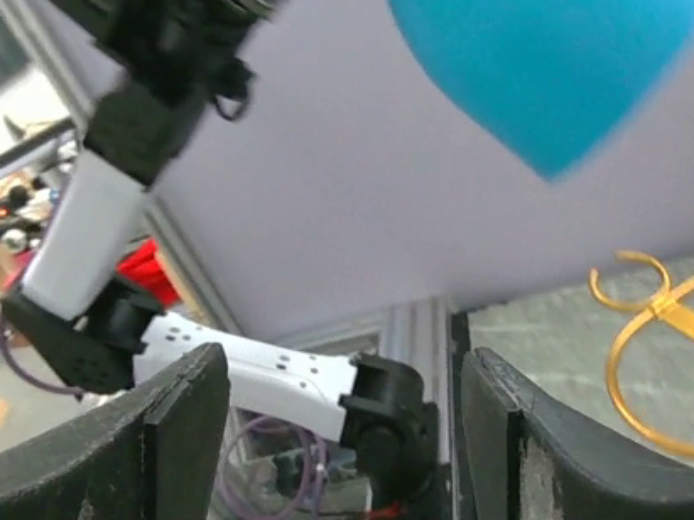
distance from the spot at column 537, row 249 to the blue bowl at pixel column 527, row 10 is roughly 26 inches
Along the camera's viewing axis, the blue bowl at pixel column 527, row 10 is 8 inches out.
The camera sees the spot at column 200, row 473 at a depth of 5 inches.
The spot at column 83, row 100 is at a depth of 30 inches.
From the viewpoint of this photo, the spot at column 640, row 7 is 7 inches away.
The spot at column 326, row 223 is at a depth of 33 inches.
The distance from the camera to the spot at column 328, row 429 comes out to 23 inches.
